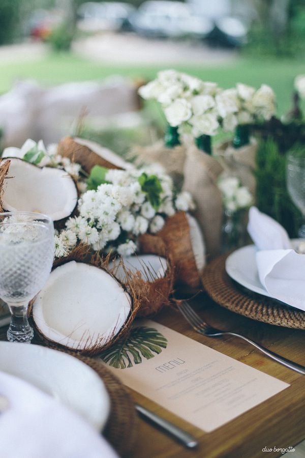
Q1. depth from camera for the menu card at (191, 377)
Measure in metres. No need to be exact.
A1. 0.85 metres

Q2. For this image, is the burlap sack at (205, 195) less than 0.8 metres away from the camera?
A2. No

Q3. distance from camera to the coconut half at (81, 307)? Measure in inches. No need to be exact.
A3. 36 inches

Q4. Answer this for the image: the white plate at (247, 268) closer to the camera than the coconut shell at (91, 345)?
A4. No

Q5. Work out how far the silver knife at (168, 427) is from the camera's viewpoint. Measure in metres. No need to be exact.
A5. 0.75 metres

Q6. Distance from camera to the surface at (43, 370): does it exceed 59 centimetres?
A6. Yes

